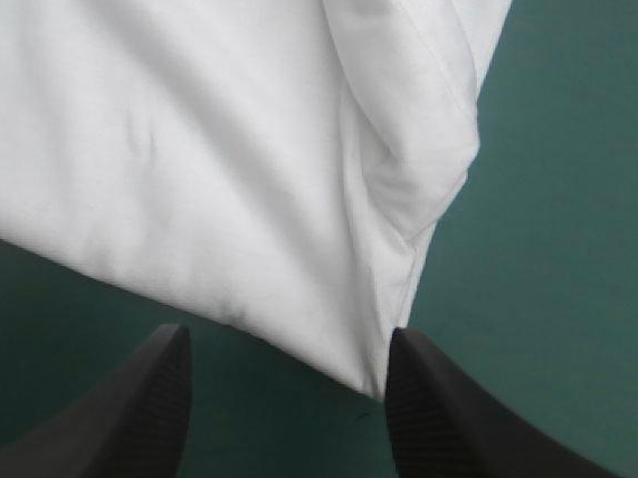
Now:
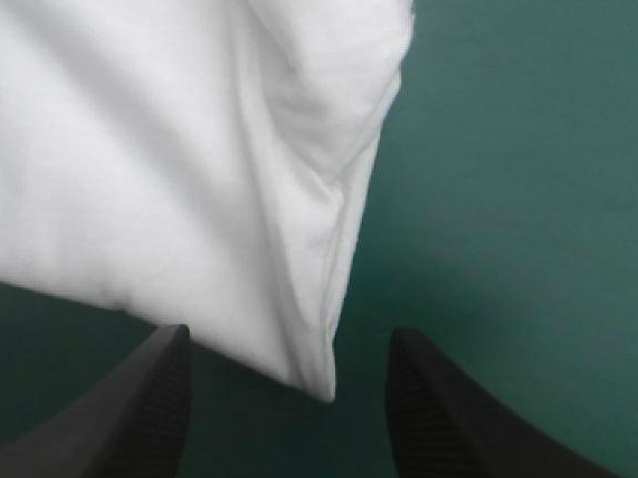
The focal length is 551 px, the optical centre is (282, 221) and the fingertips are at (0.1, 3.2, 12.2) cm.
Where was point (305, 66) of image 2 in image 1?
[405, 158]
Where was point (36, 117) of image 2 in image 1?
[183, 172]
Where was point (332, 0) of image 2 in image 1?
[429, 117]
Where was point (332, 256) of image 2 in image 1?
[406, 294]
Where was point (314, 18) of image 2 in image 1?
[416, 127]
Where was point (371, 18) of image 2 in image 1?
[455, 132]
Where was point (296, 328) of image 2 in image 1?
[376, 346]
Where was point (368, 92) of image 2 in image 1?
[446, 180]
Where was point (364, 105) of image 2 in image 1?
[442, 189]
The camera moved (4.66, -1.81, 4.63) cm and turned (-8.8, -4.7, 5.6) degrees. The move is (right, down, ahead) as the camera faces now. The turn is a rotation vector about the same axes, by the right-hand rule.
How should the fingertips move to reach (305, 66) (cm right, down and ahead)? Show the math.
Match in image 1: (405, 158)
Lens distortion: small
With the camera's turn undone = (405, 158) rotated by (8.8, 4.7, -5.6) degrees = (447, 53)
Parallax in x = 447 - 305 = 142 px
Pixels from centre = 447 - 282 = 165 px
Depth = (focal length × move right - pixels from centre × move ahead) / parallax = (551 × 4.66 - 165 × 4.63) / 142 = (2567.66 - 763.95) / 142 = 1803.71 / 142 = 12.7 cm
Right of the camera = (x - centre x) × depth / focal length = (305 - 282) × 12.7 / 551 = 0.5 cm
Down from the camera = (y - centre y) × depth / focal length = (66 - 221) × 12.7 / 551 = -3.6 cm
Offset = (right, down, depth) - fingertips = (0.5, -3.6, 12.7) - (0.1, 3.2, 12.2) = (0.4, -6.8, 0.5) cm
Is that point where the fingertips would close? no
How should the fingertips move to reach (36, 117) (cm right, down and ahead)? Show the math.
Match in image 1: (183, 172)
Lens distortion: small
With the camera's turn undone = (183, 172) rotated by (8.8, 4.7, -5.6) degrees = (219, 94)
Parallax in x = 219 - 36 = 183 px
Pixels from centre = 219 - 282 = -63 px
Depth = (focal length × move right - pixels from centre × move ahead) / parallax = (551 × 4.66 - (-63) × 4.63) / 183 = (2567.66 - (-291.69)) / 183 = 2859.35 / 183 = 15.6 cm
Right of the camera = (x - centre x) × depth / focal length = (36 - 282) × 15.6 / 551 = -7.0 cm
Down from the camera = (y - centre y) × depth / focal length = (117 - 221) × 15.6 / 551 = -2.9 cm
Offset = (right, down, depth) - fingertips = (-7.0, -2.9, 15.6) - (0.1, 3.2, 12.2) = (-7.1, -6.1, 3.4) cm
Is that point where the fingertips would close? no
